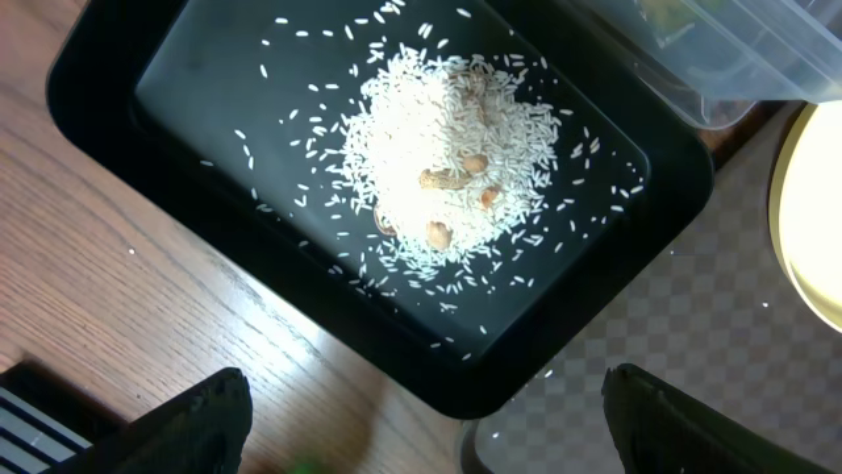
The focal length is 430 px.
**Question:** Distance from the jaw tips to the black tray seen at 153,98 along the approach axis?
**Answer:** Approximately 16.7 centimetres

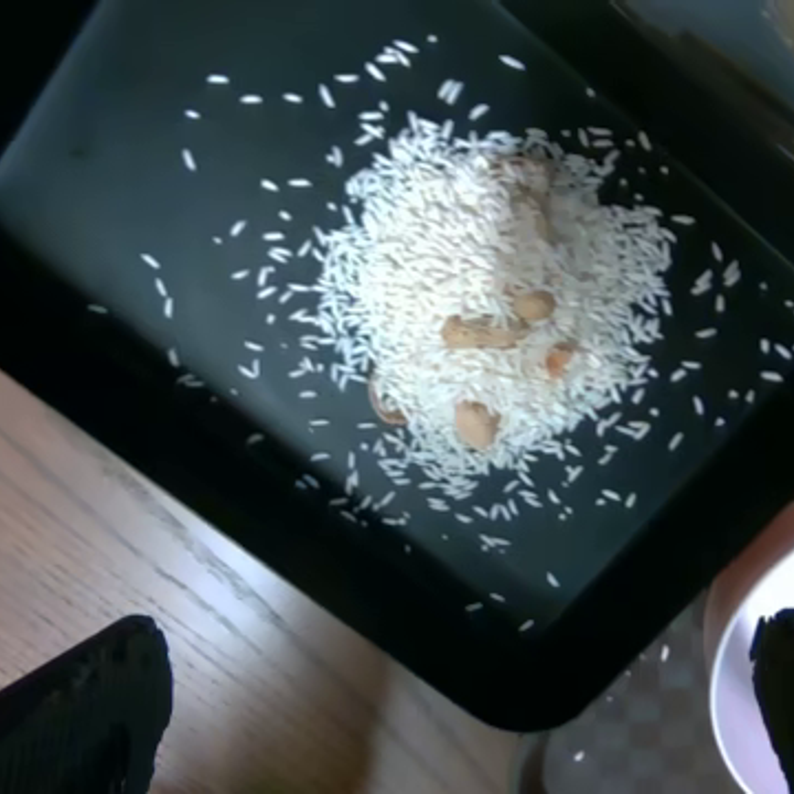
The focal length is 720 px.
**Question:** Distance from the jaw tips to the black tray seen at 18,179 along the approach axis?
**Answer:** Approximately 17.1 centimetres

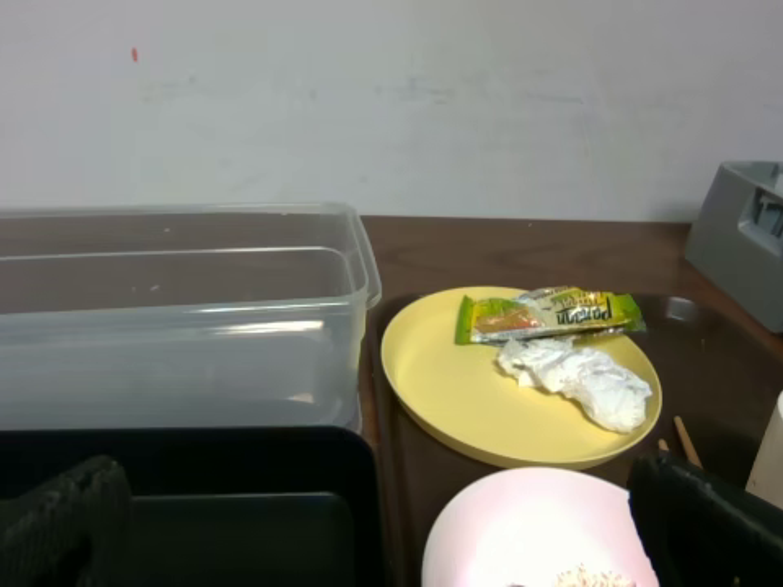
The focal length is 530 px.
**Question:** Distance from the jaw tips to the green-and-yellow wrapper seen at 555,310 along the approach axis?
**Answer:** Approximately 29.0 centimetres

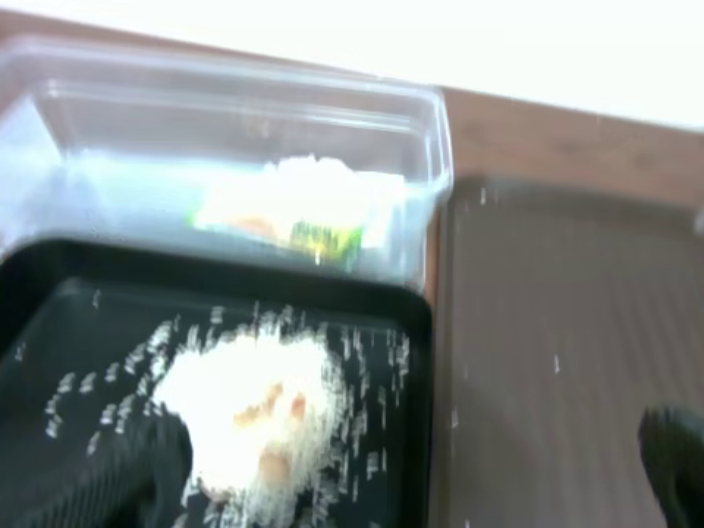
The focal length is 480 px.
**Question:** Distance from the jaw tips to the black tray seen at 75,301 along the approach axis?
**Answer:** Approximately 20.6 centimetres

